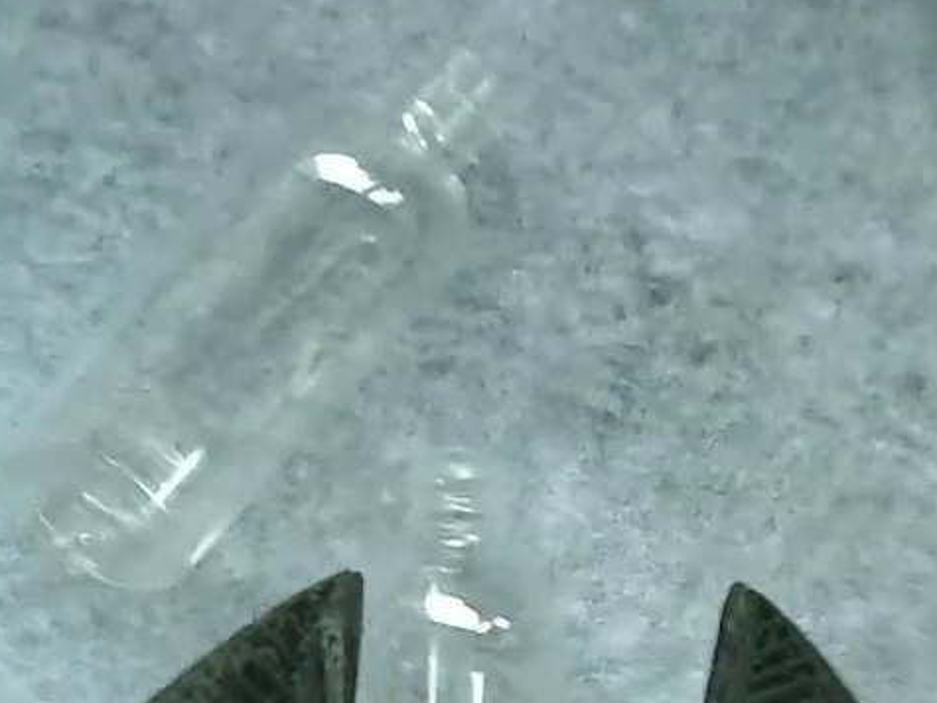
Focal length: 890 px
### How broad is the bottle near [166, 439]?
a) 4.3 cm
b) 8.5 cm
a

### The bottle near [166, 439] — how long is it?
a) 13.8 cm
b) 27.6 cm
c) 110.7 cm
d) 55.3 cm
a

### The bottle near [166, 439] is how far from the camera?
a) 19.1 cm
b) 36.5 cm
a

